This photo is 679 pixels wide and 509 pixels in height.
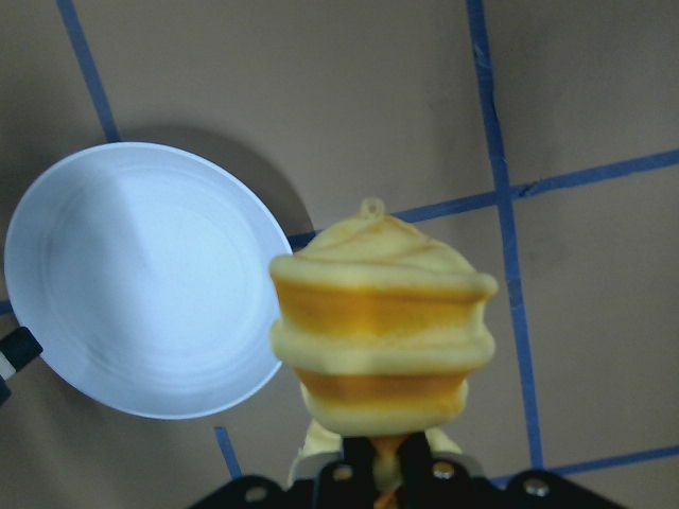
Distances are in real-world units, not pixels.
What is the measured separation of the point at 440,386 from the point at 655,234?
0.301m

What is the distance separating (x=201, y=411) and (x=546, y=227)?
28.4 centimetres

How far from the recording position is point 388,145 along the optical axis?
32.6cm

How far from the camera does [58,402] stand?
1.297 ft

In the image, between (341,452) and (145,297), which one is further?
(145,297)

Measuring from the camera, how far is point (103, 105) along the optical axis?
12.63 inches

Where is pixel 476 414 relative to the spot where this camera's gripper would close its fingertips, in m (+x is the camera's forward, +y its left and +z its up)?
(0.231, -0.094, -0.070)

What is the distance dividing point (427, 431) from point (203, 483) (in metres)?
0.358

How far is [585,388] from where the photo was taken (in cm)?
38.2

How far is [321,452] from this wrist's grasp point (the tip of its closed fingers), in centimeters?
4.1

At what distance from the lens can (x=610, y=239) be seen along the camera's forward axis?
34.4 cm

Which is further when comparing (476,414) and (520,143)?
(476,414)

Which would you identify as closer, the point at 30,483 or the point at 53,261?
the point at 53,261

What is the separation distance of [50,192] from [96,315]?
0.323 ft

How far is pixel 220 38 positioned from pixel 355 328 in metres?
0.258

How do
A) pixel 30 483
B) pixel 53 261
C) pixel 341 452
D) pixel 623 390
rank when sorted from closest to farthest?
1. pixel 341 452
2. pixel 53 261
3. pixel 623 390
4. pixel 30 483

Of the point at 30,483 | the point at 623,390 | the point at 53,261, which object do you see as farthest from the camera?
the point at 30,483

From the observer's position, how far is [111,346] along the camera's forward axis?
374mm

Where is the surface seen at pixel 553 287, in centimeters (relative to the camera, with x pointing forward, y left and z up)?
(35.6, -15.0, -2.7)

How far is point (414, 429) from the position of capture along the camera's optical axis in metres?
0.131

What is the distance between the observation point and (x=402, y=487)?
0.387 ft

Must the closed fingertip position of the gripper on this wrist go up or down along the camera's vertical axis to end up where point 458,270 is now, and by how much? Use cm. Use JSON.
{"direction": "up", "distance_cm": 5.5}

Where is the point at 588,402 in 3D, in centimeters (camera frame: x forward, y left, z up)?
(38.6, -19.1, -11.9)

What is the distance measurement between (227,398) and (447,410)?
283 millimetres

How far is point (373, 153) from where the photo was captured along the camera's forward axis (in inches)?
12.88

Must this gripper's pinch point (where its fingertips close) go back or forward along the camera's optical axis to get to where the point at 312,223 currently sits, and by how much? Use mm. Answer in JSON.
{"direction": "forward", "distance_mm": 183}

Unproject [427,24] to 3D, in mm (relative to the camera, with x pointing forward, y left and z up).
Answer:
(302, -50, 140)
